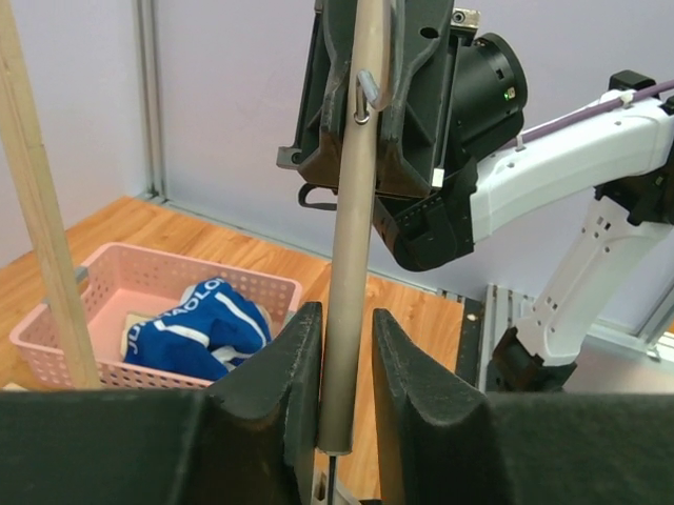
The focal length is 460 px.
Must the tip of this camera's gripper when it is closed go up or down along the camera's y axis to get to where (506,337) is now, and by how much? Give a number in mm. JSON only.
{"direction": "down", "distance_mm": 83}

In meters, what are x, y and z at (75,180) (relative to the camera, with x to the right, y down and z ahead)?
(-0.451, -0.124, 0.796)

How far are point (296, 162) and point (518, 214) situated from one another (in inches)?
8.10

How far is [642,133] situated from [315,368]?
340mm

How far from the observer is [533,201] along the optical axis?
1.127ft

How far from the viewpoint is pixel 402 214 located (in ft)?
1.000

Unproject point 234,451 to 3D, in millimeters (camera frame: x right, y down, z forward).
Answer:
(-11, 21, 48)

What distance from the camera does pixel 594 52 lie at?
0.627m

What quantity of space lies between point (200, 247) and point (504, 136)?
0.640 metres

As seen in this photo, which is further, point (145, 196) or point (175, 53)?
point (145, 196)

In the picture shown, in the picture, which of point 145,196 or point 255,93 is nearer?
point 255,93

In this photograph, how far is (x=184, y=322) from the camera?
56.1 cm

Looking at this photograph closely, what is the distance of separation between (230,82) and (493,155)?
64.4 cm

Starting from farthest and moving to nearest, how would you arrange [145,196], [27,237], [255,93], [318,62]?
[145,196]
[255,93]
[27,237]
[318,62]

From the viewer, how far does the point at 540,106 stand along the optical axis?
2.244 ft

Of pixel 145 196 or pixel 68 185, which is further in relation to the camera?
pixel 145 196

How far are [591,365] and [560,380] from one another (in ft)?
0.875

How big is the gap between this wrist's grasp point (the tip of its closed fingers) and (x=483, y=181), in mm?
214

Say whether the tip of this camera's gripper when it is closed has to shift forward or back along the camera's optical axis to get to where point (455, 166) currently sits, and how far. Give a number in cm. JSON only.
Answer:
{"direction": "forward", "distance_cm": 15.5}

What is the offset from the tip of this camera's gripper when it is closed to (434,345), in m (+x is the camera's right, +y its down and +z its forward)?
(0.151, 0.128, 0.569)

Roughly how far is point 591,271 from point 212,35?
720 millimetres

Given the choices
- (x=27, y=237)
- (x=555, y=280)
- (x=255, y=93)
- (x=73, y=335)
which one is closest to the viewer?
(x=73, y=335)

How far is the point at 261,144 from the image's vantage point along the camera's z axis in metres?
0.888

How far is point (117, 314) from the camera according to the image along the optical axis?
66.5cm

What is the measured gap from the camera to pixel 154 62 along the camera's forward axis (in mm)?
858

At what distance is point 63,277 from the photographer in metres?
0.359

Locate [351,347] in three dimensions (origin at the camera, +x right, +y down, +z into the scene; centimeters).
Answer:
(0.4, 2.6, 12.4)
